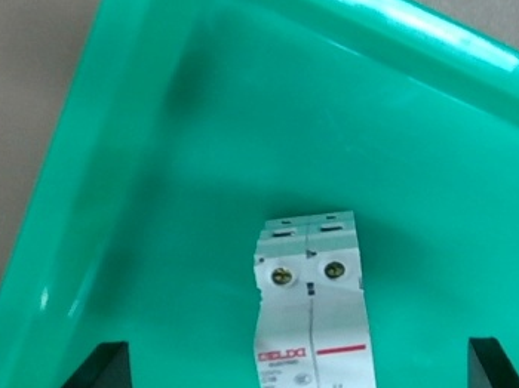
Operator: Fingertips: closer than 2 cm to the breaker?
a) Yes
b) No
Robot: a)
